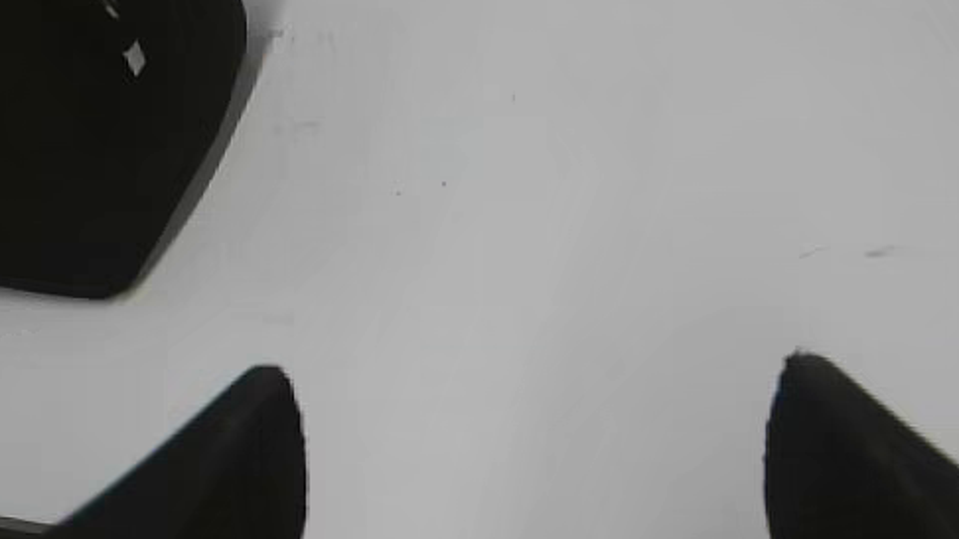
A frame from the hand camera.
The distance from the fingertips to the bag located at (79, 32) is 29cm.
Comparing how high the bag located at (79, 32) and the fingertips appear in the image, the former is higher.
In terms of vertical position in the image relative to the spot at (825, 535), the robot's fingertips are further up.
